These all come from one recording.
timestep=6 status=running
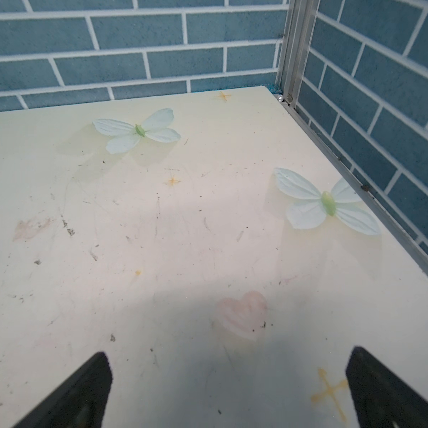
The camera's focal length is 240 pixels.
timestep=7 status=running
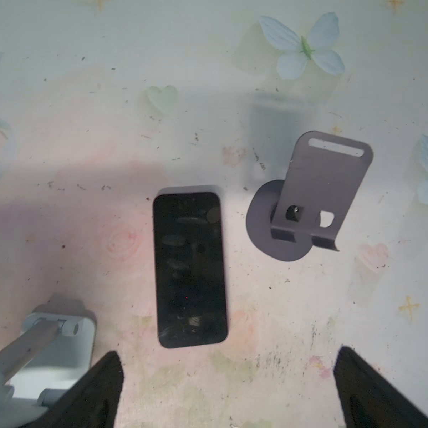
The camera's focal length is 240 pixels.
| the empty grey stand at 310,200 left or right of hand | Right |
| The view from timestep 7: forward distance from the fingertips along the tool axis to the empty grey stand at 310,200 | 0.124 m |
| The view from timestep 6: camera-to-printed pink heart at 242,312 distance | 0.174 m |
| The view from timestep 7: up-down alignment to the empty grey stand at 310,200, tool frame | Up 0.014 m |
